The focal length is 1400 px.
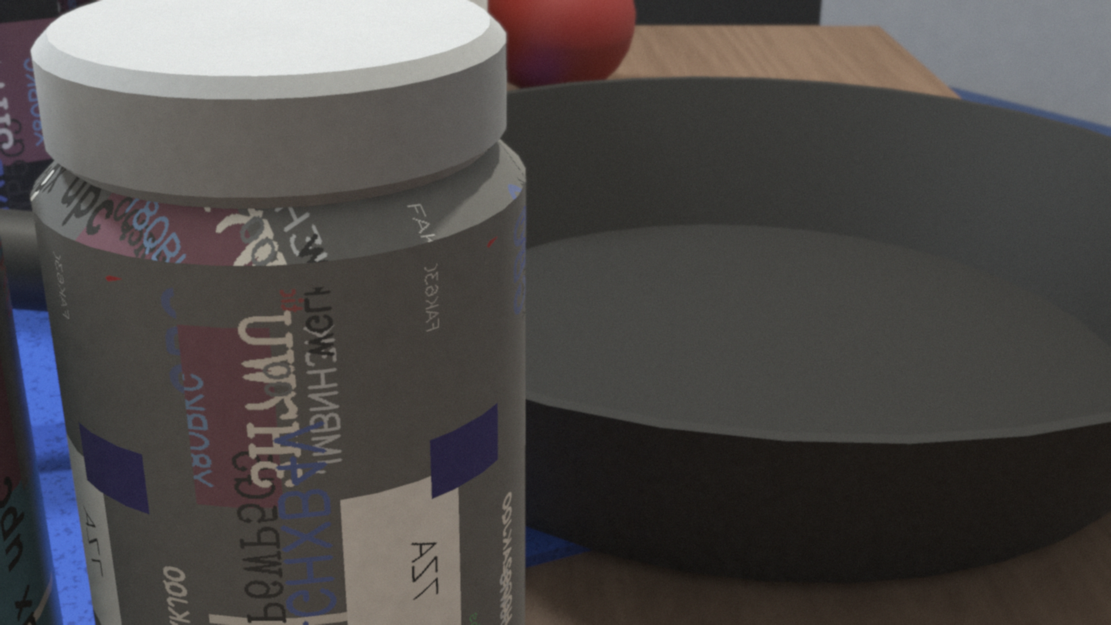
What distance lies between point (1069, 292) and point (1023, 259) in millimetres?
20

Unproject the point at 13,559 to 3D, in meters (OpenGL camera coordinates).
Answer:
(-0.069, -0.031, -0.178)

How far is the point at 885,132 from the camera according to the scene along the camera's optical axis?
17.26 inches

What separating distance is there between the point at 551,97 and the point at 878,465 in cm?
22.5

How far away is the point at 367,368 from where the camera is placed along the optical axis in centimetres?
16.2

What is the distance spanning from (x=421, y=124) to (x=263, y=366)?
3.3 cm

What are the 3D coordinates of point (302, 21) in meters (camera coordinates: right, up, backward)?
(-0.031, 0.036, -0.174)

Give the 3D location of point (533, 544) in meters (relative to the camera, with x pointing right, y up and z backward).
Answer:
(-0.004, -0.047, -0.287)

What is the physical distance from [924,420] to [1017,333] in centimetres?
6.1

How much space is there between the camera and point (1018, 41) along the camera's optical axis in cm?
387.6

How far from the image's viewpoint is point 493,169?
17.5 cm

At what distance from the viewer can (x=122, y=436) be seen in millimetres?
168

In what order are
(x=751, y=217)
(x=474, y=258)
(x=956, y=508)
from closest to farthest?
(x=474, y=258), (x=956, y=508), (x=751, y=217)

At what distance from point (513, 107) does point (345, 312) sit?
0.921 ft

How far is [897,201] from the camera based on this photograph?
0.433 meters

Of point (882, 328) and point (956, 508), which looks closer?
point (956, 508)

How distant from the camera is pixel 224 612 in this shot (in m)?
0.173

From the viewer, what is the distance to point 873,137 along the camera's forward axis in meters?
0.440

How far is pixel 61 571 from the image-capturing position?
276mm

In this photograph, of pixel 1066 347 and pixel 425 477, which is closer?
pixel 425 477

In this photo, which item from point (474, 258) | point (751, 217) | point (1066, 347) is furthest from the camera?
point (751, 217)

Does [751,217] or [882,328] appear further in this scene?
[751,217]

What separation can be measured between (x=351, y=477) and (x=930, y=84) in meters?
0.518
